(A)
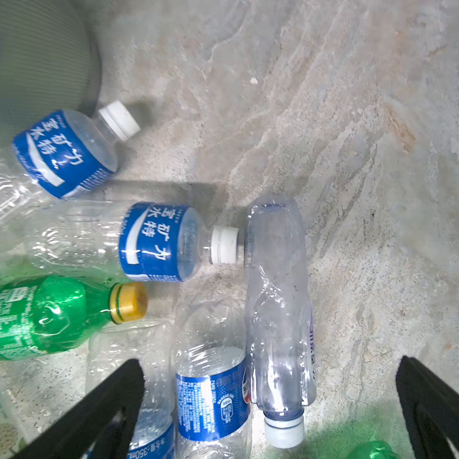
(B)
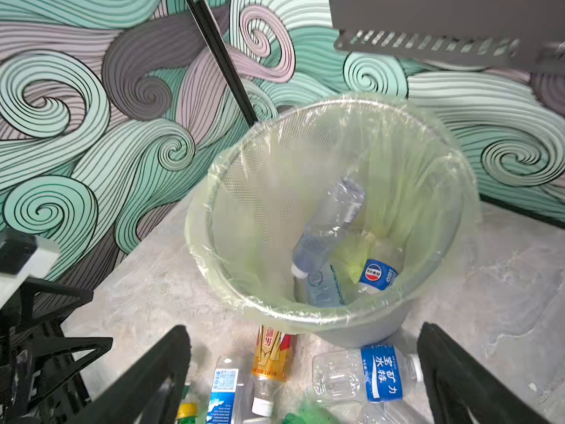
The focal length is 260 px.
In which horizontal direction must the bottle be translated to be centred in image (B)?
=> Left
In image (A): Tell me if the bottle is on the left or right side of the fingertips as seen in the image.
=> Left
